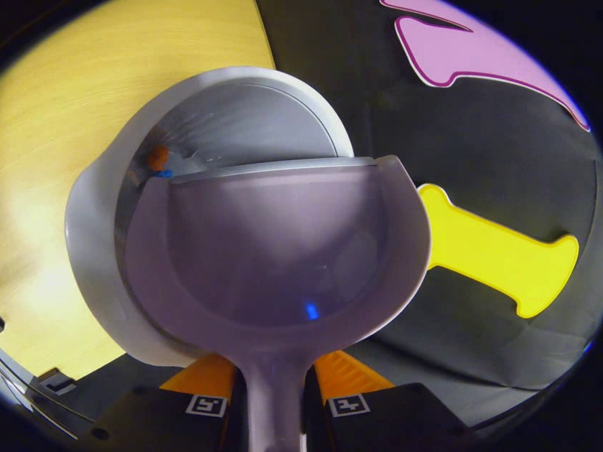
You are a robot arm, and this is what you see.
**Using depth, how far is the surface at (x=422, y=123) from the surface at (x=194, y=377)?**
Around 0.538 metres.

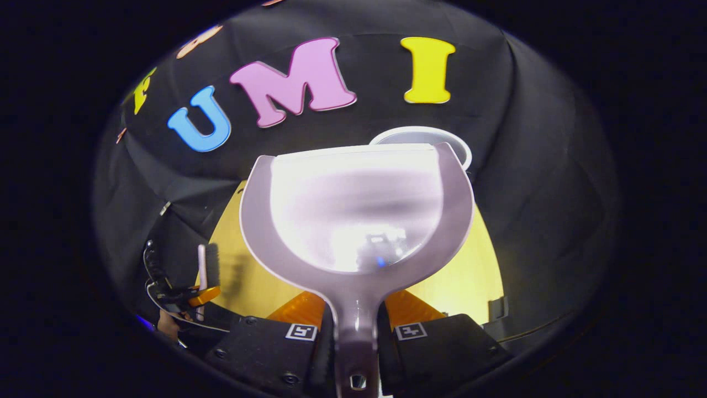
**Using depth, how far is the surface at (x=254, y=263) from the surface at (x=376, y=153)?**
Around 0.556 metres.

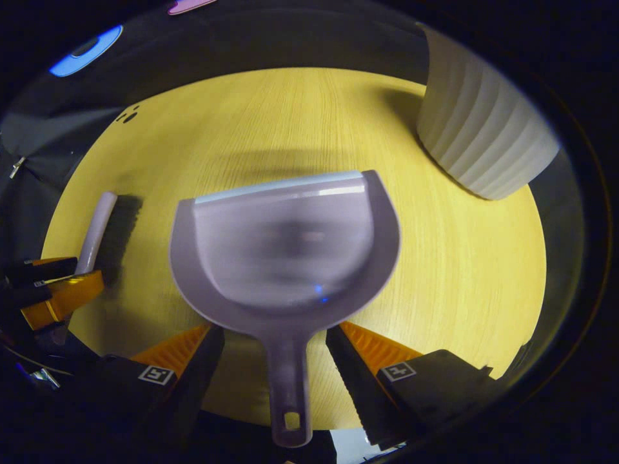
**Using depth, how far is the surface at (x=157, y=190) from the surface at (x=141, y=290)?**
Around 0.150 metres.

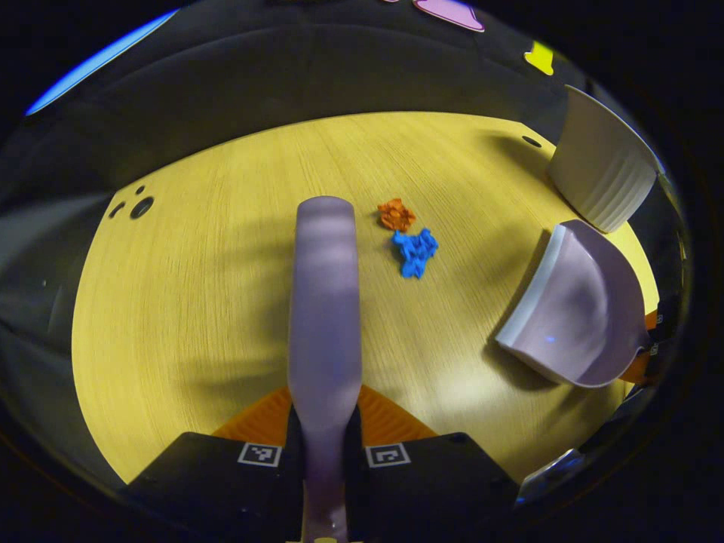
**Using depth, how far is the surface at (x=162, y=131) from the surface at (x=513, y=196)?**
Around 0.602 metres.

